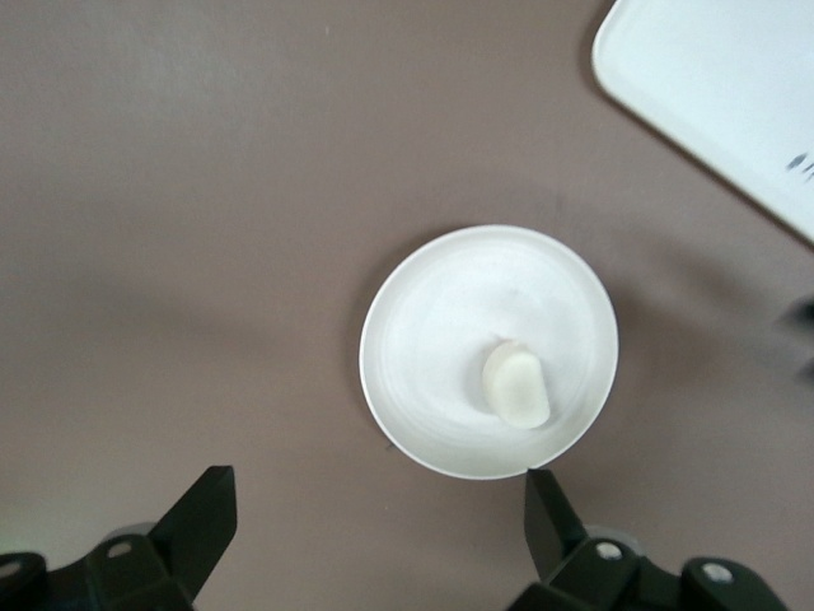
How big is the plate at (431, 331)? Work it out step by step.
Actual size ≈ 20.4 cm
Edge pixels: (359, 352), (617, 352)
Size in the image = 617 - 359 = 258 px
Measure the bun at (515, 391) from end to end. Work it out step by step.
Actual size ≈ 6.7 cm
Edge pixels: (504, 342), (523, 428)
Size in the image = √((523 - 504)² + (428 - 342)²) = 88 px
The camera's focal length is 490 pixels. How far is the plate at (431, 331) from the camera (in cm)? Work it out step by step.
Depth = focal length × actual size / size in the image = 490 × 20.4 / 258 = 38.7 cm
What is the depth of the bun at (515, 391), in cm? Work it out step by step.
Depth = focal length × actual size / size in the image = 490 × 6.7 / 88 = 37.3 cm
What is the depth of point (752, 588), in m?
0.093
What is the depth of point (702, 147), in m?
0.373
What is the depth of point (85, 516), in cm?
39.1
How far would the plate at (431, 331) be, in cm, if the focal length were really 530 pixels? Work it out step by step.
Depth = focal length × actual size / size in the image = 530 × 20.4 / 258 = 41.9 cm
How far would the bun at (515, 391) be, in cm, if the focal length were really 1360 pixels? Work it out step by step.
Depth = focal length × actual size / size in the image = 1360 × 6.7 / 88 = 103.5 cm
